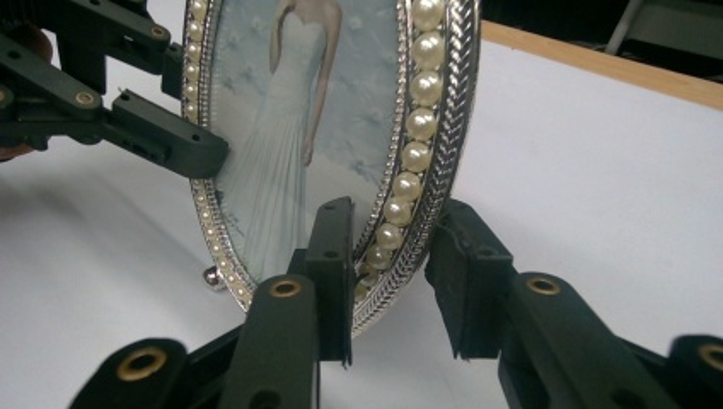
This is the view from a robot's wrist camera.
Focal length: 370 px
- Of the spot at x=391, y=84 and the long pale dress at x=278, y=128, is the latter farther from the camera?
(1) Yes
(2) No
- 1
